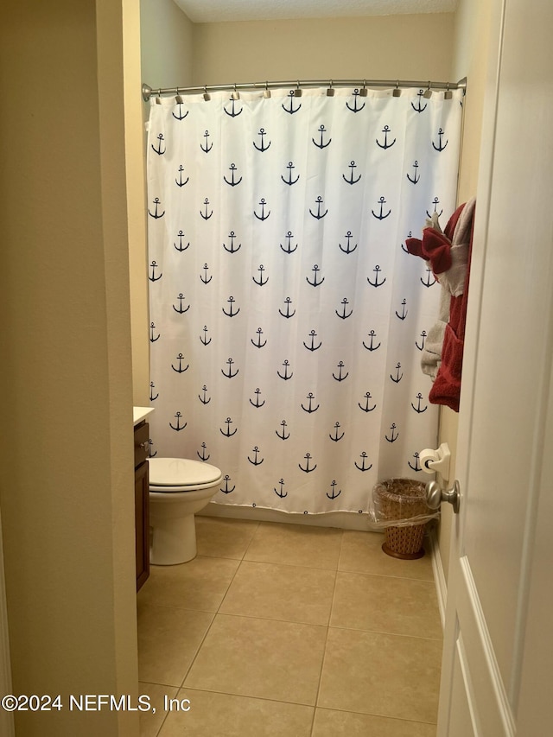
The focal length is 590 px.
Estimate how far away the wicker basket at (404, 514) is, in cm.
286.9
